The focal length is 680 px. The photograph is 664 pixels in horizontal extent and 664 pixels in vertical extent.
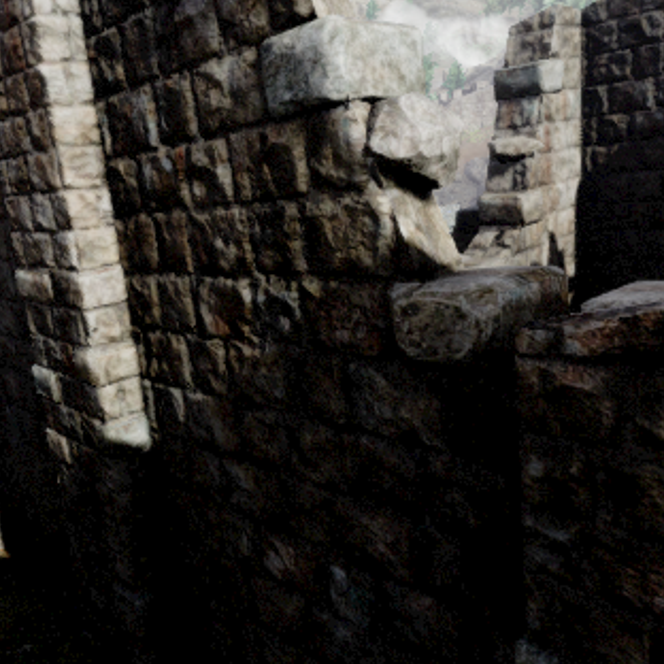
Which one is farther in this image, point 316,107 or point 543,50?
point 543,50

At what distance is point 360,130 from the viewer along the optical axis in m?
3.73

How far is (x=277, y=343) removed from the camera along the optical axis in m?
4.54

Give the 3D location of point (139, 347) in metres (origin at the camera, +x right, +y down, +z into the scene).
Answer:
(-1.70, 0.14, 5.75)

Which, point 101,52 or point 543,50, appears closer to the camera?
point 101,52

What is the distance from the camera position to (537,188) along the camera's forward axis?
11476 mm

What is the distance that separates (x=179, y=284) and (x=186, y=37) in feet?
5.74

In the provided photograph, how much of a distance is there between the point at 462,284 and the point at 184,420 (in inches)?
114

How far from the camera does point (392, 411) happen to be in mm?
4027

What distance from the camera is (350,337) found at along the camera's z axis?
4110 mm

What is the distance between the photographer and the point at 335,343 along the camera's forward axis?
420 centimetres

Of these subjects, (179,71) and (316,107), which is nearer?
(316,107)

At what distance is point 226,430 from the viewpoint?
5.16 m

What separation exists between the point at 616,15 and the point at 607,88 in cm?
107

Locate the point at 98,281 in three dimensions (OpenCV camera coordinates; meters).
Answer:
(-1.97, -0.42, 5.47)

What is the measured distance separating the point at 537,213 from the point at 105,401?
8.12 meters

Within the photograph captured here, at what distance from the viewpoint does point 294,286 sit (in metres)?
4.32

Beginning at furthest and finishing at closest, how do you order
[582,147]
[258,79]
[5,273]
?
[582,147]
[5,273]
[258,79]

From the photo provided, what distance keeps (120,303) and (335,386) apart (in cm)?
237

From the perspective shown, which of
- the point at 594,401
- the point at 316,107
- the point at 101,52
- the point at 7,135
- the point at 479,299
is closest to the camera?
the point at 594,401

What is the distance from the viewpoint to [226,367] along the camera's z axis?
4978 millimetres

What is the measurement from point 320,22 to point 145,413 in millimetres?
3649

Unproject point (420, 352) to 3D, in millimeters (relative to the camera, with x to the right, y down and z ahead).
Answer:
(441, 109, 3761)
